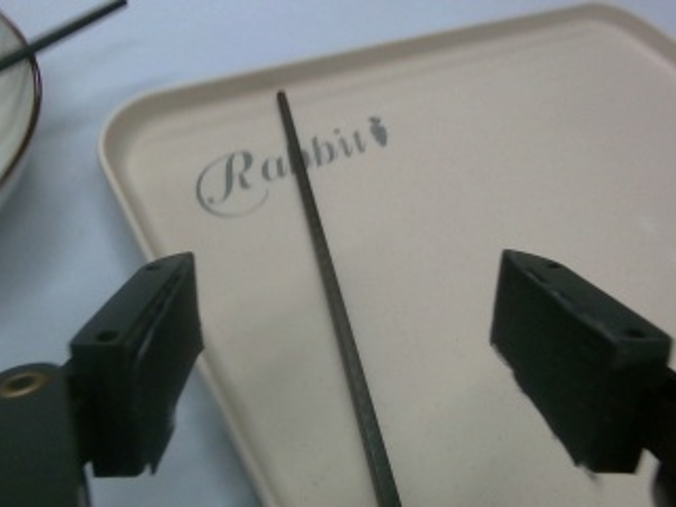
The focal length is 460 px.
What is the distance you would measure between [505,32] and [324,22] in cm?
11.9

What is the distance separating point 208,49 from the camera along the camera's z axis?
23.4cm

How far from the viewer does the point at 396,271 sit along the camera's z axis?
18.3 cm

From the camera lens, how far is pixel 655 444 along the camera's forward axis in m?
0.071

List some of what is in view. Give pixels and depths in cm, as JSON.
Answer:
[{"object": "chopstick", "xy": [330, 286], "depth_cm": 17.1}, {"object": "tray", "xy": [508, 159], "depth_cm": 23.8}]

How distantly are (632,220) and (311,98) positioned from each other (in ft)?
0.552

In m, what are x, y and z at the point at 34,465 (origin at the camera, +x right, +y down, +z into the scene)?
(-0.035, 0.024, 0.050)

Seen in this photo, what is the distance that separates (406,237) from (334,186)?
0.038 metres

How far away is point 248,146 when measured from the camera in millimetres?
200

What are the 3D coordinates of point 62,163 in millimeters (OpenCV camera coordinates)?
(-110, -36, 174)

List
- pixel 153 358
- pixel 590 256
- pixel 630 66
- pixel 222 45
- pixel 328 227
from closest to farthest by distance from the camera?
pixel 153 358 → pixel 328 227 → pixel 590 256 → pixel 222 45 → pixel 630 66

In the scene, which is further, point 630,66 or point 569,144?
point 630,66

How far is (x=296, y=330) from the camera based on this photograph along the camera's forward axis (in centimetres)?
15.9

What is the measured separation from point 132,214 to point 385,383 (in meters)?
0.105

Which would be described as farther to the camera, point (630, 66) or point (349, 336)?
point (630, 66)

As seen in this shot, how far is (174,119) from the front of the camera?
198 mm

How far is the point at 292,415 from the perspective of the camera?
5.63 inches

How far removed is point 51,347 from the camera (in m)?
0.137
